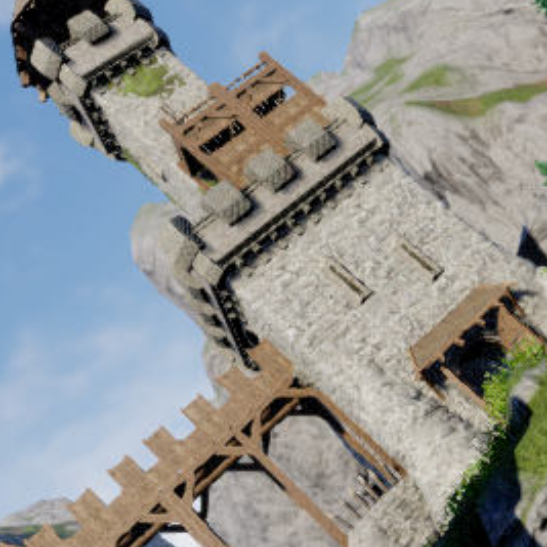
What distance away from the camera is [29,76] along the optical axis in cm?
4536

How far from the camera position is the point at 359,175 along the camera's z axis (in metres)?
31.9

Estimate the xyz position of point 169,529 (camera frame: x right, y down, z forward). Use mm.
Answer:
(-4755, 11813, 30271)

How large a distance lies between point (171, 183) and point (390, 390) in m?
19.6

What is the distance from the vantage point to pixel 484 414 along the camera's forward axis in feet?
82.1

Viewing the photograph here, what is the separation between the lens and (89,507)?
1130 inches

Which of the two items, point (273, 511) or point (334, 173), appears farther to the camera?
point (273, 511)

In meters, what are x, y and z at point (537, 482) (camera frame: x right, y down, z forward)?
(4.67, 3.67, 10.63)

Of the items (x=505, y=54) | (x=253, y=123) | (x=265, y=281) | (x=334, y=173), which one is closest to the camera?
(x=265, y=281)

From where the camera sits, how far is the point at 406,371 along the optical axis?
87.4 feet

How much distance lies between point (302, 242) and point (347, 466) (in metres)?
31.1

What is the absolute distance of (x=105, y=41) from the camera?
137ft

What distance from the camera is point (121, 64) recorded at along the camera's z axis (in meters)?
41.1

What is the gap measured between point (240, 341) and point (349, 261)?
823 centimetres

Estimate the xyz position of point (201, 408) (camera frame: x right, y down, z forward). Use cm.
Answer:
(-309, 618, 3035)

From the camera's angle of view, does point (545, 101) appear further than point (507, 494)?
Yes

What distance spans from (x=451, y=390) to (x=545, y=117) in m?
36.5

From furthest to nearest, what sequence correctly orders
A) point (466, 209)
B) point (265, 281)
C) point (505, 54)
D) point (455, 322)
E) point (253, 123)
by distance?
point (505, 54) > point (466, 209) > point (253, 123) > point (265, 281) > point (455, 322)

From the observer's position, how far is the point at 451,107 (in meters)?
62.6

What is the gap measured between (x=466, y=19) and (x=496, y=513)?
250 ft

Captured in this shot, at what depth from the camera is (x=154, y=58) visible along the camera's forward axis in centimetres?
4163

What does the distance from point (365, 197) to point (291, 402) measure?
1051cm
